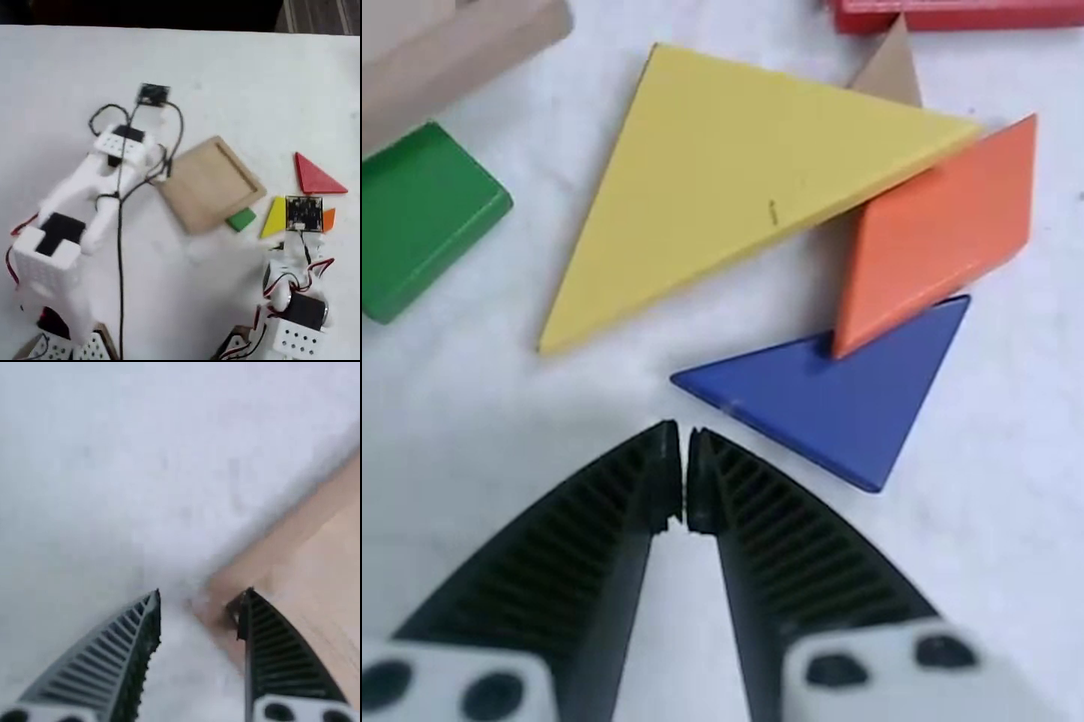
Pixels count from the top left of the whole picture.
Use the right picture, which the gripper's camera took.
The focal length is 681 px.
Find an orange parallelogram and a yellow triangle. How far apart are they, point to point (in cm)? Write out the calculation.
Orange parallelogram: at (938, 233), depth ~ 14.2 cm
Yellow triangle: at (720, 179), depth ~ 13.8 cm
Offset in the image plane ~ 4.6 cm
Depth offset = 14.2 - 13.8 = 0.4 cm
Straight-line distance = sqrt(offset in the image plane**2 + depth offset**2) = sqrt(4.6**2 + 0.4**2) = 4.6 cm
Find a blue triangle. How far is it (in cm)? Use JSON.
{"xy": [835, 393], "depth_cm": 14.0}
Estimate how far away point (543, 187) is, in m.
0.145
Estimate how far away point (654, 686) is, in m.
0.137
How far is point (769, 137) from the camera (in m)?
0.139
